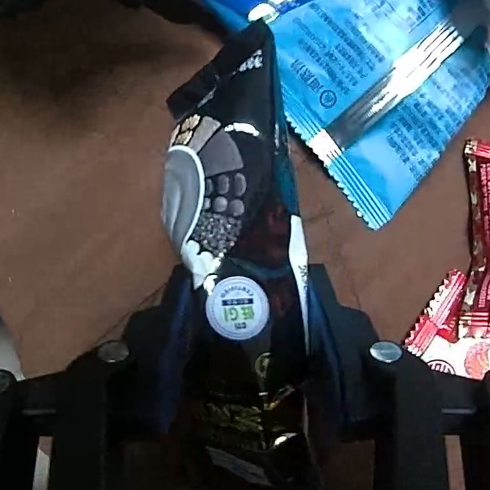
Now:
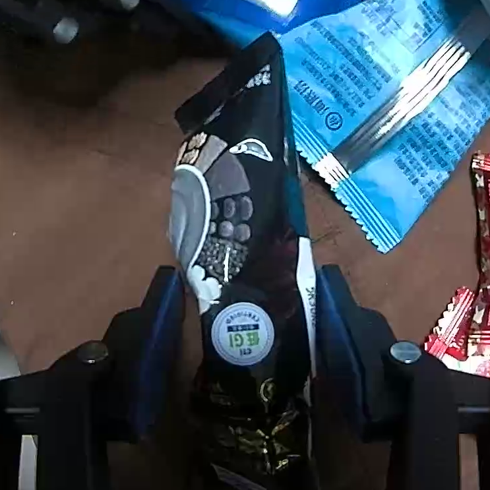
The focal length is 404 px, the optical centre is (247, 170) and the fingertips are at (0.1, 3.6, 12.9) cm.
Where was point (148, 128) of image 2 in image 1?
[142, 112]
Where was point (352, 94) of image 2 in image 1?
[346, 73]
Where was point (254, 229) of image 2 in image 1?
[248, 205]
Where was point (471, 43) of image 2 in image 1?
[464, 29]
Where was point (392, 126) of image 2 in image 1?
[384, 105]
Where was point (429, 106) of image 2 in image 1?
[421, 86]
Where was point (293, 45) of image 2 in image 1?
[291, 25]
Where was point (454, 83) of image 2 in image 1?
[447, 65]
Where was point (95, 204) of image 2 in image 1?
[91, 183]
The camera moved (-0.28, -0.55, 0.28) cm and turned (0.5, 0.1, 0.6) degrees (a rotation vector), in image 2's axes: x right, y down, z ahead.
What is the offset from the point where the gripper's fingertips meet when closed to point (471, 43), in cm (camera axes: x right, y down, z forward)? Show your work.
In image 1: (464, 29)
Lens distortion: too large to triangulate
Depth: about 12.6 cm
Right of the camera: about 8.2 cm
Down from the camera: about -4.6 cm
Offset = (right, down, depth) - fingertips = (8.2, -4.6, 12.6) - (0.1, 3.6, 12.9) = (8.1, -8.2, -0.3) cm
Between the fingers? no
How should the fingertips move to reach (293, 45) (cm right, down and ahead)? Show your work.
In image 1: (291, 25)
Lens distortion: too large to triangulate
Depth: about 12.9 cm
Right of the camera: about 1.5 cm
Down from the camera: about -4.2 cm
Offset = (right, down, depth) - fingertips = (1.5, -4.2, 12.9) - (0.1, 3.6, 12.9) = (1.4, -7.8, 0.0) cm
Between the fingers? no
